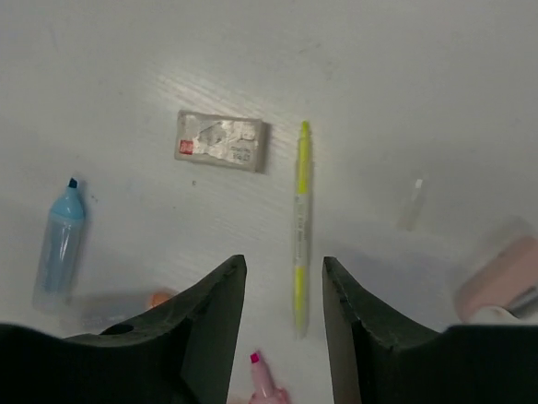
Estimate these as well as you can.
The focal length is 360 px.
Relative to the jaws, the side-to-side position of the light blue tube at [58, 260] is 16.7 cm to the left.
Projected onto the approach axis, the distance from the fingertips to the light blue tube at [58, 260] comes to 6.2 cm.
